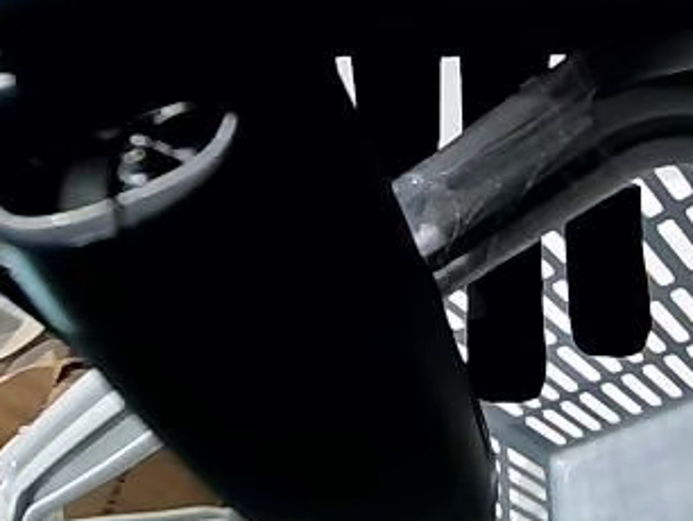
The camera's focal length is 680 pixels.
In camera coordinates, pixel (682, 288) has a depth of 34.0 centimetres.
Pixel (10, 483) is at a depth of 16.2 centimetres.
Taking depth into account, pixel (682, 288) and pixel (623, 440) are 13.6 centimetres apart.
